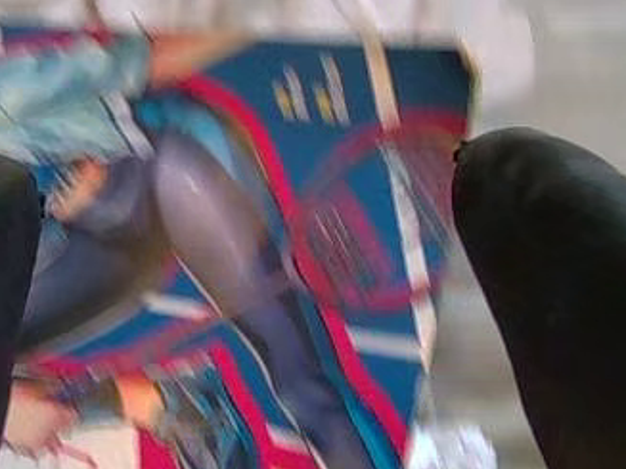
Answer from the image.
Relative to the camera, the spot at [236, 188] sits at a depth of 19 centimetres.
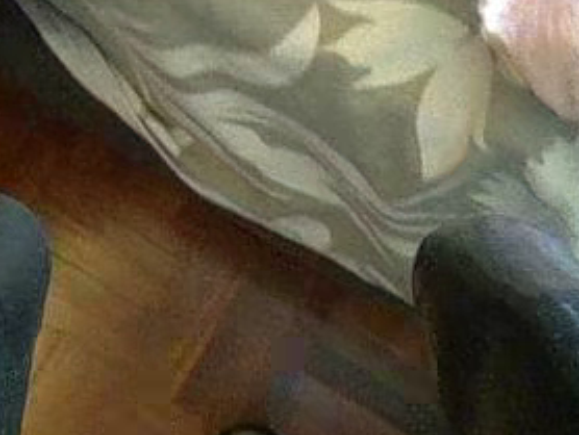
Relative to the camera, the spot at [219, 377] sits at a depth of 67 centimetres.
